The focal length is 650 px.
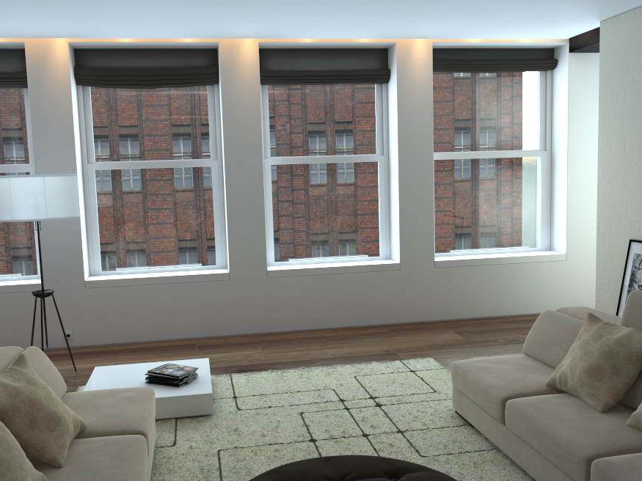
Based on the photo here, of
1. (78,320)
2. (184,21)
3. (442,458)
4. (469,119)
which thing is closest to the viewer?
(442,458)

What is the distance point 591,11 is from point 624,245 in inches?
82.7

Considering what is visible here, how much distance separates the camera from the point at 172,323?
6654mm

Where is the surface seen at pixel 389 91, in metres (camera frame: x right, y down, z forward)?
(0.75, -1.63, 7.13)

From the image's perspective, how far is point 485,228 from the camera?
299 inches

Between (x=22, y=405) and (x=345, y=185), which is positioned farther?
(x=345, y=185)

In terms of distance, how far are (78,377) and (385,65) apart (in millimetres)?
4468

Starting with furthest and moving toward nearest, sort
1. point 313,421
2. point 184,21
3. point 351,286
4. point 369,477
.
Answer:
point 351,286 → point 184,21 → point 313,421 → point 369,477

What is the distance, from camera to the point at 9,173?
6.52 metres

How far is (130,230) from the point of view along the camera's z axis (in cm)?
681

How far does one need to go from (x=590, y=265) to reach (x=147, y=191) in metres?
5.02

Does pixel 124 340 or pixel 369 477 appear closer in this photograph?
pixel 369 477

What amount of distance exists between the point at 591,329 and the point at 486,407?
0.74 metres

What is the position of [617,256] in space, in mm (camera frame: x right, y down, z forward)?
(2748, 154, 6125)

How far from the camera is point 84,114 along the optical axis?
21.7 ft

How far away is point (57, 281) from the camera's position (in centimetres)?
639

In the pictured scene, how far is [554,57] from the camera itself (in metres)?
7.52

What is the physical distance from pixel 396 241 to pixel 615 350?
3.80 metres

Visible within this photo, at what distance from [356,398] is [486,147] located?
394 centimetres

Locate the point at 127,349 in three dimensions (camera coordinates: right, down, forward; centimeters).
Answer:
(-191, 108, 636)

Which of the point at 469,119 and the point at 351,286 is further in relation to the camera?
the point at 469,119

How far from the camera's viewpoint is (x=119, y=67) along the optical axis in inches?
259

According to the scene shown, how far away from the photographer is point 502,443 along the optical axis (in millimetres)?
3703
